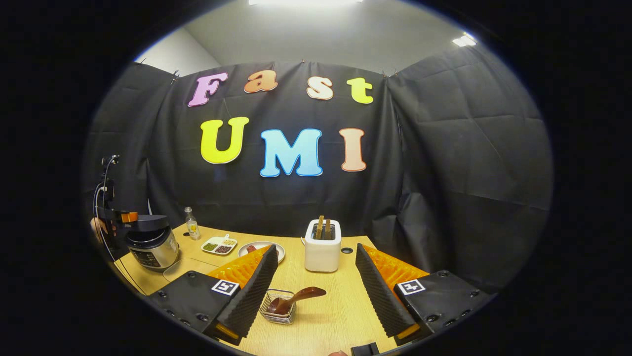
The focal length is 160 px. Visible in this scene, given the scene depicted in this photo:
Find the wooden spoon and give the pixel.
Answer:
(296,298)

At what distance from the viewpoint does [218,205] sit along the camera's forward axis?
33.48 inches

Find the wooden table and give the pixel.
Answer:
(335, 317)

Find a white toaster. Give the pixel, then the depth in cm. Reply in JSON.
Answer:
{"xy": [322, 244], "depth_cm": 46.2}

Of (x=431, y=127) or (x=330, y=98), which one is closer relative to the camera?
(x=431, y=127)

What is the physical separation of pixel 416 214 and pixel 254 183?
38.66 inches

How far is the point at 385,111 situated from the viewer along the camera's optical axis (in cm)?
97.4

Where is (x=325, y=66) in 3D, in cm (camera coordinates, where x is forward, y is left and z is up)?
(94.8, -7.1, 102.5)

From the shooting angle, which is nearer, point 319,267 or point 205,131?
point 319,267

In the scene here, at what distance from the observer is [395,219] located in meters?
0.909

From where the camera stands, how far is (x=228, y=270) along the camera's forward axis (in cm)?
8.2

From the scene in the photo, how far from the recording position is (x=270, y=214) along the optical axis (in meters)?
0.917

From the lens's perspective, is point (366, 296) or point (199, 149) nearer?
point (366, 296)

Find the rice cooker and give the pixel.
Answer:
(150,242)

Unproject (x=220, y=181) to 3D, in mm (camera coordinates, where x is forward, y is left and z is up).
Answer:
(847, 591, -8)

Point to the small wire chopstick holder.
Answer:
(279, 312)

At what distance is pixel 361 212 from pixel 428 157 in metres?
0.582

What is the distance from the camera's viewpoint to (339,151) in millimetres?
965

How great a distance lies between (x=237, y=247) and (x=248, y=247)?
2.71 inches

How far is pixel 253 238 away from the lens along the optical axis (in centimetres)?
73.6

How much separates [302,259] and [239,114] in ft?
3.229

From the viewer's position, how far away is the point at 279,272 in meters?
0.474
